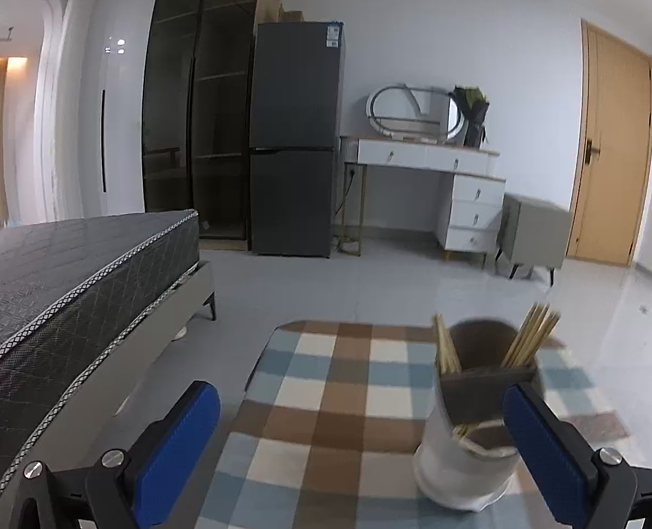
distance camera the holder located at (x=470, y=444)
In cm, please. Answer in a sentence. Judging by eye, the holder located at (x=470, y=444) is 22.9 cm from the camera.
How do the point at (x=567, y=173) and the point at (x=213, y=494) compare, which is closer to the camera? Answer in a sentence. Of the point at (x=567, y=173) and the point at (x=213, y=494), nearest the camera position is the point at (x=213, y=494).
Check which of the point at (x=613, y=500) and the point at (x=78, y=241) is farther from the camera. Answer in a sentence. Of the point at (x=613, y=500) and the point at (x=78, y=241), the one with the larger depth is the point at (x=78, y=241).
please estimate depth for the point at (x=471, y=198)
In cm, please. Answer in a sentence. The camera's distance to the point at (x=471, y=198) comes out to 185.6 cm.
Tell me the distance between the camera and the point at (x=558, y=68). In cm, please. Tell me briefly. The scene depth at the point at (x=558, y=68) is 182.1 cm.
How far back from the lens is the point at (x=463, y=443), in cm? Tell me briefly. The point at (x=463, y=443) is at a depth of 23.0 cm.
